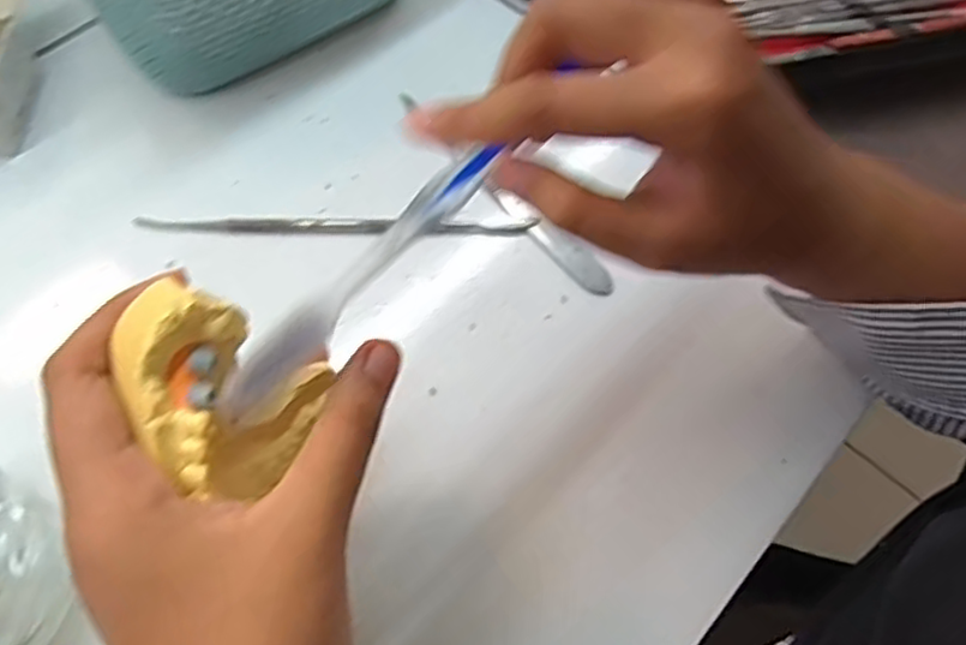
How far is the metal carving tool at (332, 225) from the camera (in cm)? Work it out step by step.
Opposite edges: (136, 225), (530, 225)
Physical size across the line of sight ≈ 17.2 cm
Apparent size = 530 − 136 = 394 px
Focal length ≈ 770 px
Depth = focal length × physical size ÷ apparent size = 770 × 17.2 ÷ 394 = 33.6 cm
